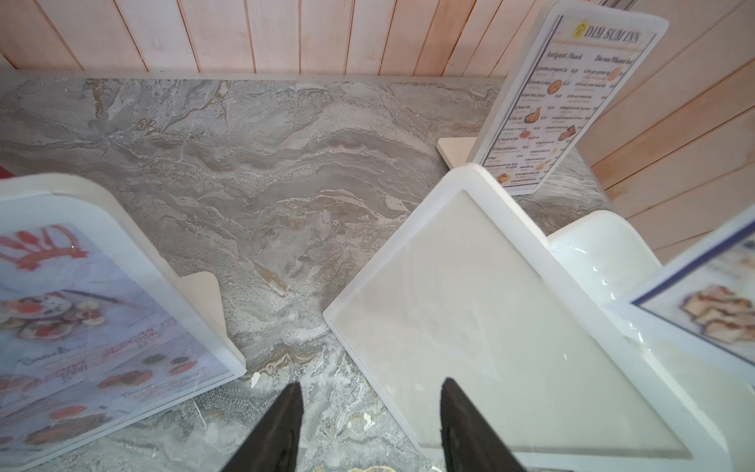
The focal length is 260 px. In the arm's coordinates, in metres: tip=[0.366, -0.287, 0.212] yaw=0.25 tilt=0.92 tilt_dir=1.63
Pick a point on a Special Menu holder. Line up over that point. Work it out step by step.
Special Menu holder: at (116, 343)
Where the gripper would land: (323, 378)
Error right in the picture ≈ -0.118 m
Error up in the picture ≈ 0.020 m
Picture right, in the arm's axes = (cos(yaw), sin(yaw)) = (cos(0.25), sin(0.25)) = (0.969, 0.247)
Picture up, in the arm's axes = (-sin(yaw), cos(yaw)) = (-0.247, 0.969)
Move = error right × picture right + error up × picture up = -0.118 × (0.969, 0.247) + 0.020 × (-0.247, 0.969) = (-0.119, -0.010) m
Goal = tip + move = (0.366, -0.287) + (-0.119, -0.010) = (0.247, -0.297) m
Distance to move = √((-0.119)² + (-0.010)²) = 0.119 m
Lined up before the move (within 0.02 m)? 0.119 ≥ 0.02, so no
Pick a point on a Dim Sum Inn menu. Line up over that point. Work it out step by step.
Dim Sum Inn menu: at (591, 51)
Where the gripper would land: (323, 378)
Error right in the picture ≈ 0.227 m
Error up in the picture ≈ 0.273 m
Picture right, in the arm's axes = (cos(yaw), sin(yaw)) = (cos(0.25), sin(0.25)) = (0.969, 0.247)
Picture up, in the arm's axes = (-sin(yaw), cos(yaw)) = (-0.247, 0.969)
Move = error right × picture right + error up × picture up = 0.227 × (0.969, 0.247) + 0.273 × (-0.247, 0.969) = (0.153, 0.321) m
Goal = tip + move = (0.366, -0.287) + (0.153, 0.321) = (0.519, 0.034) m
Distance to move = √(0.153² + 0.321²) = 0.356 m
Lined up before the move (within 0.02 m)? 0.356 ≥ 0.02, so no
